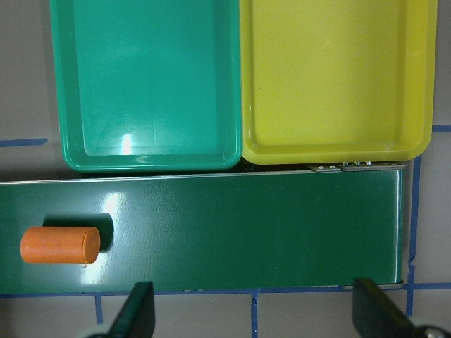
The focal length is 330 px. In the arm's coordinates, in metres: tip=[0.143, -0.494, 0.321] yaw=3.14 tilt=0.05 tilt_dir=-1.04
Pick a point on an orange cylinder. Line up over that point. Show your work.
Orange cylinder: pixel (44, 244)
Spot straight below the gripper: (242, 200)
Offset right in the image: about -0.245 m
Offset up in the image: about -0.045 m
Image right, in the arm's axes = (cos(yaw), sin(yaw)) = (cos(3.14), sin(3.14)) = (-1.000, 0.002)
Image up, in the arm's axes = (-sin(yaw), cos(yaw)) = (-0.002, -1.000)
Move = offset right * image right + offset up * image up = -0.245 * (-1.000, 0.002) + (-0.045) * (-0.002, -1.000) = (0.245, 0.045) m
Target = tip + move = (0.143, -0.494) + (0.245, 0.045) = (0.388, -0.449) m
Length of the move = sqrt(0.245^2 + 0.045^2) = 0.249 m
Lined up to begin with (within 0.02 m)? 0.249 >= 0.02, so no
